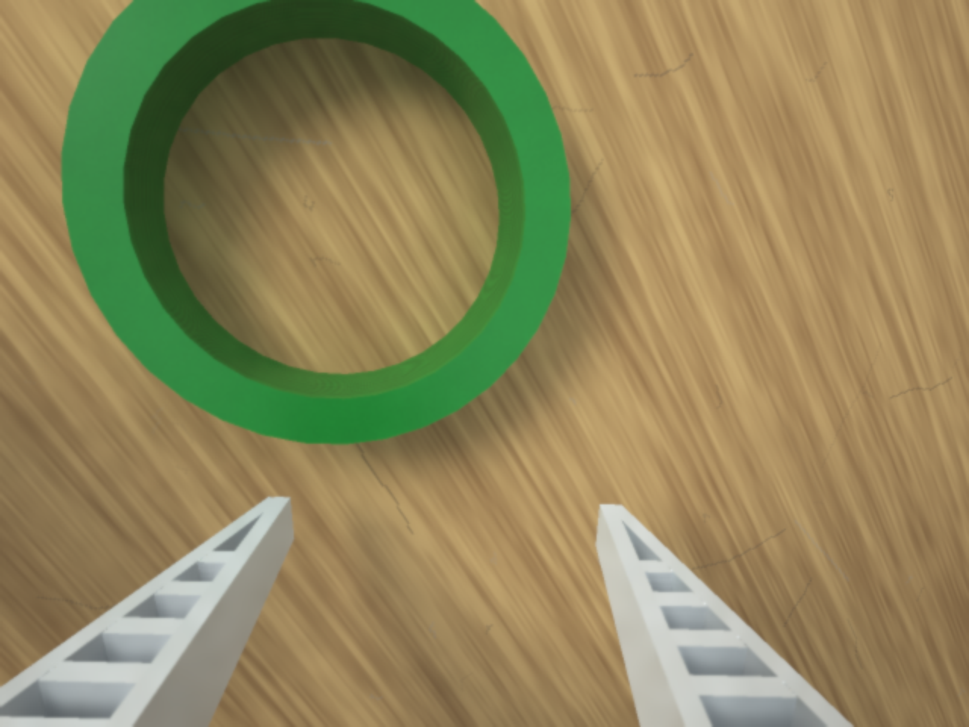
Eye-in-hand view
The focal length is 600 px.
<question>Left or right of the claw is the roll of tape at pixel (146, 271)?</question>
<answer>left</answer>
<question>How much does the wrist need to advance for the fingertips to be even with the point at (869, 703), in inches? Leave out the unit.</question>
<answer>1.9</answer>
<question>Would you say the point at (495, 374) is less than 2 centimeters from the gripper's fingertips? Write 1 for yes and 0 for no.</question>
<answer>0</answer>
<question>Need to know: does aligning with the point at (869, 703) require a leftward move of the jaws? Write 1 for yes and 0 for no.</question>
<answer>0</answer>
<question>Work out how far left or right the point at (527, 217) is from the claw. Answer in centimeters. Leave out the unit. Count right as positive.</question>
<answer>1.7</answer>
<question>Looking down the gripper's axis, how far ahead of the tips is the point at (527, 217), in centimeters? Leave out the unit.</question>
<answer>1.7</answer>
